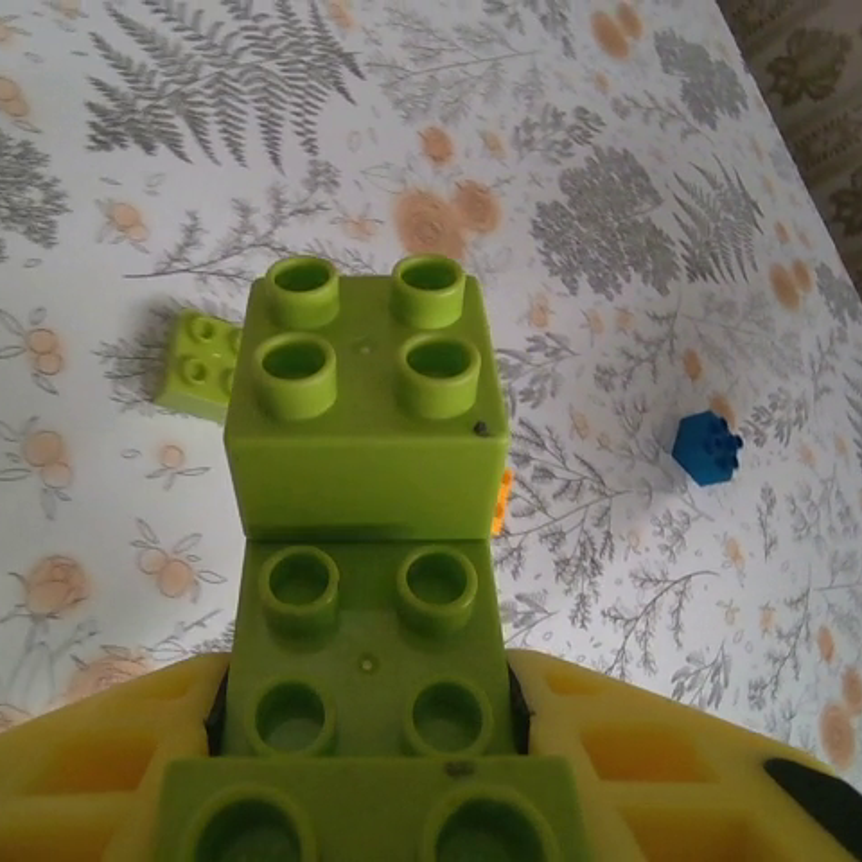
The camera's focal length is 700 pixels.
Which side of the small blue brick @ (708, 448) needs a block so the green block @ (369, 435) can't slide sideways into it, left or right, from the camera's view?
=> left
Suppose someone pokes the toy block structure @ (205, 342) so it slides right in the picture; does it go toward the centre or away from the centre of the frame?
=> toward the centre
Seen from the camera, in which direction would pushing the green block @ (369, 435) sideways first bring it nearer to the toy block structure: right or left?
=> left
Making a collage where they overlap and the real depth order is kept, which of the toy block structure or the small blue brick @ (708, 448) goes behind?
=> the small blue brick
